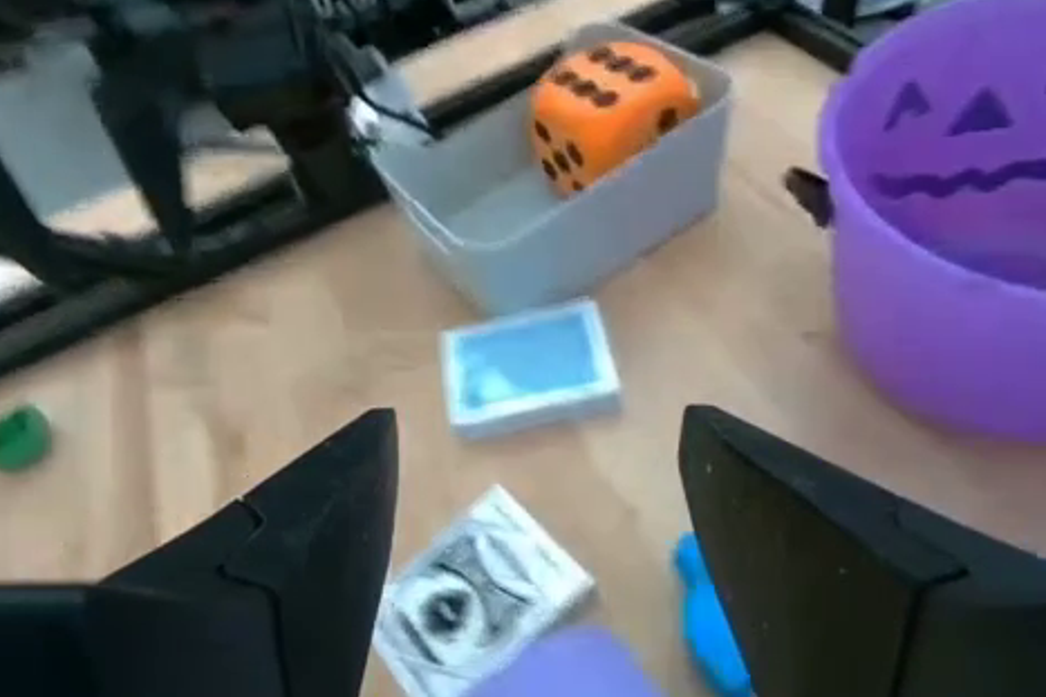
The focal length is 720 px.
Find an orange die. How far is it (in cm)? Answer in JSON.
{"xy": [614, 95], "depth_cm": 42.8}
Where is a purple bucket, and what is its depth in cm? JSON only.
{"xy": [1004, 124], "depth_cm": 35.5}
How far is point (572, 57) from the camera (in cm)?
49.5
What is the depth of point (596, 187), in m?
0.39
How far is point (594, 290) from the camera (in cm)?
44.5
